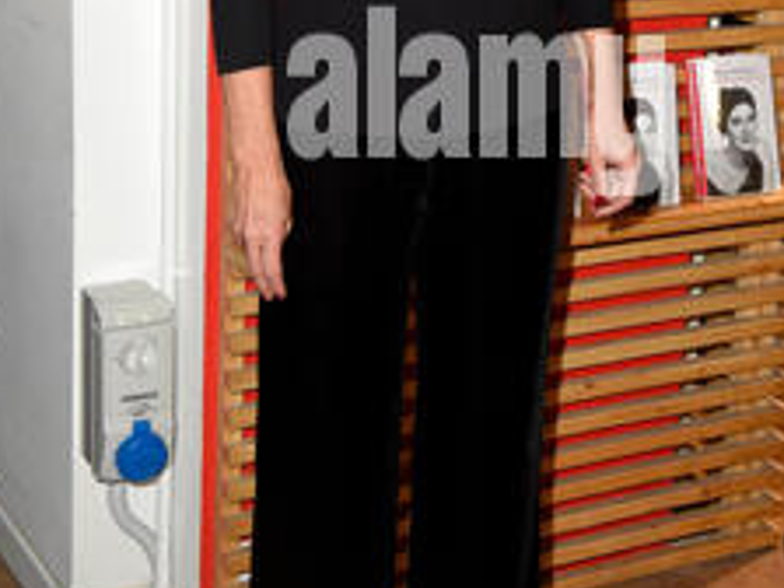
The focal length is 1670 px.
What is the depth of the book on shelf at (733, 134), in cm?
313.3
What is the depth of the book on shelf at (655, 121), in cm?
304.3
